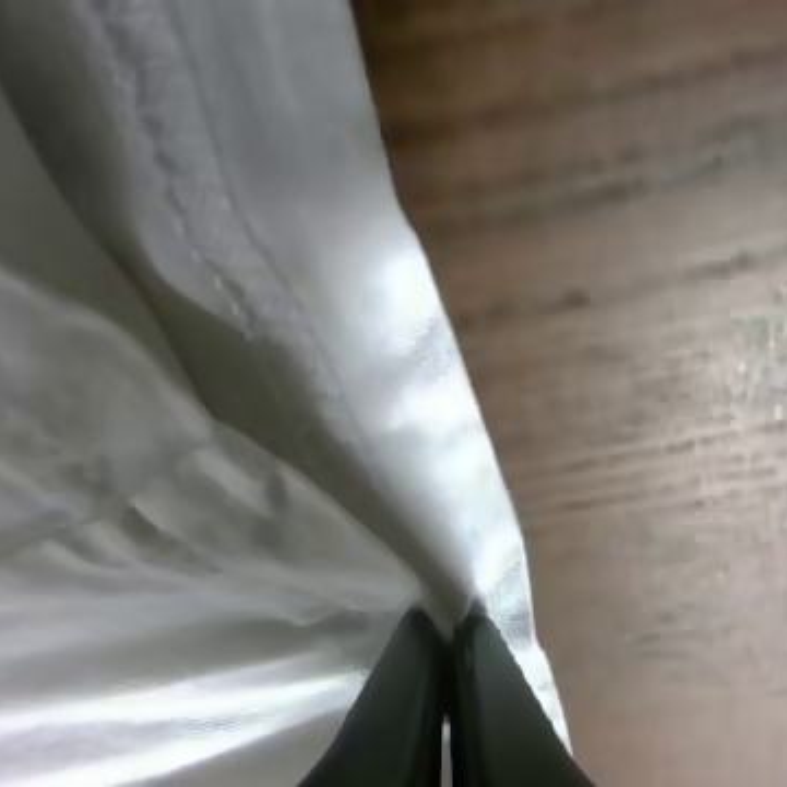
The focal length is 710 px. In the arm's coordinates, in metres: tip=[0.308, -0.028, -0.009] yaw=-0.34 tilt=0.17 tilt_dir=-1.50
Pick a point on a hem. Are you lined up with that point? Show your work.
Hem: pixel (298, 329)
Where the gripper would land: (441, 631)
Error right in the image ≈ -0.014 m
Error up in the image ≈ 0.048 m
Image right, in the arm's axes = (cos(yaw), sin(yaw)) = (cos(-0.34), sin(-0.34)) = (0.943, -0.333)
Image up, in the arm's axes = (-sin(yaw), cos(yaw)) = (0.333, 0.943)
Move = error right · image right + error up · image up = -0.014 · (0.943, -0.333) + 0.048 · (0.333, 0.943) = (0.003, 0.050) m
New position = tip + move = (0.308, -0.028) + (0.003, 0.050) = (0.311, 0.022) m
Distance to move = √(0.003² + 0.050²) = 0.050 m
Lined up (within 0.02 m)? 0.050 ≥ 0.02, so no
